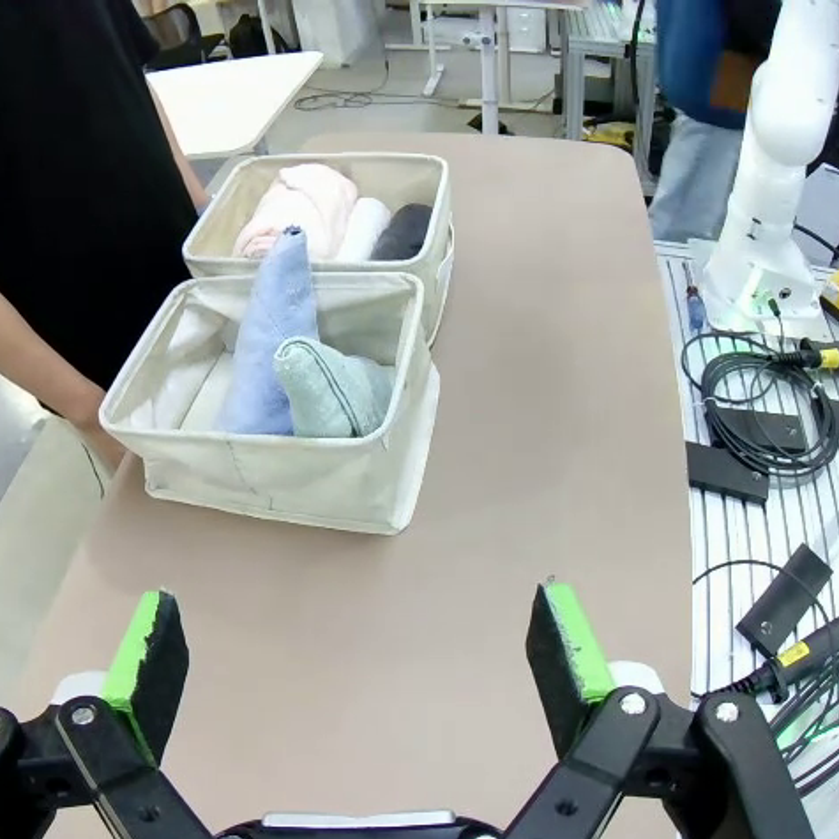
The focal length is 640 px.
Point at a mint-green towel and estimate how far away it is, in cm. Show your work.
Pixel: (340, 393)
Opposite edges: (333, 348), (333, 437)
Apparent size = 437 - 348 = 89 px
Actual size ≈ 7.1 cm
Distance = focal length * actual size / apparent size = 640 * 7.1 / 89 = 51.1 cm
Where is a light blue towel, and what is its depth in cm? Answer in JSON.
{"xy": [281, 304], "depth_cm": 57.7}
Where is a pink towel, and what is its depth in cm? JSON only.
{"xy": [313, 198], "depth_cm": 71.7}
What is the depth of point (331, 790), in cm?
45.0
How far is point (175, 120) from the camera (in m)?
1.325
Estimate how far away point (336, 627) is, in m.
0.537
